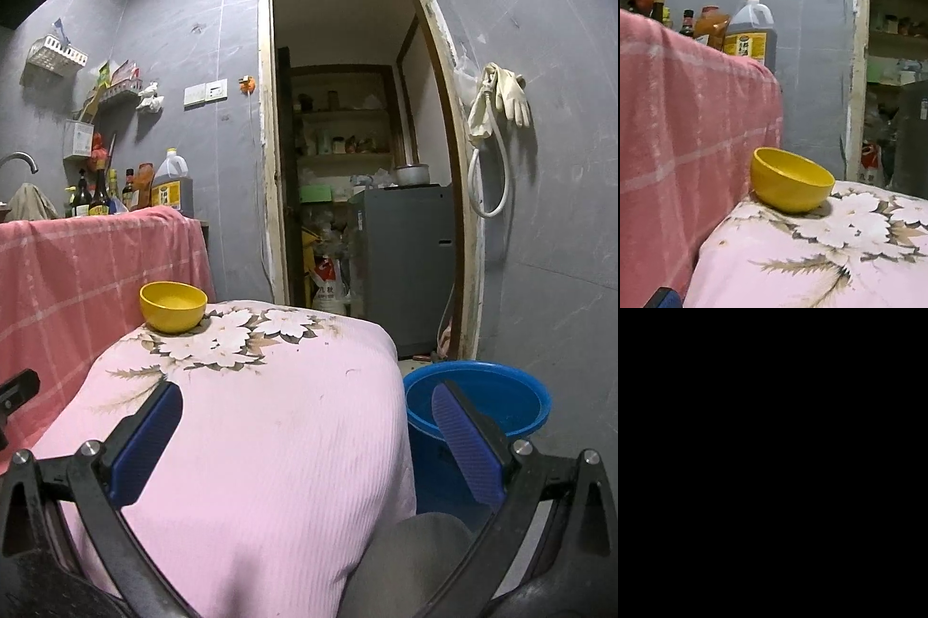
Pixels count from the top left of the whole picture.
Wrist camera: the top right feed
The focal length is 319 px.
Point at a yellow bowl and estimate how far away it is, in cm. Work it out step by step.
Location: (790, 181)
Opposite edges: (750, 167), (827, 198)
Size in the image = √((827 − 750)² + (198 − 167)²) = 83 px
Actual size ≈ 12.6 cm
Depth = focal length × actual size / size in the image = 319 × 12.6 / 83 = 48.4 cm
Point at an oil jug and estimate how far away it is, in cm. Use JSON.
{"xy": [751, 33], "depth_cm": 72.8}
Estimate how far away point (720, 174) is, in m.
0.42
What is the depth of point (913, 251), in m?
0.43
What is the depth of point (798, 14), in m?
0.85
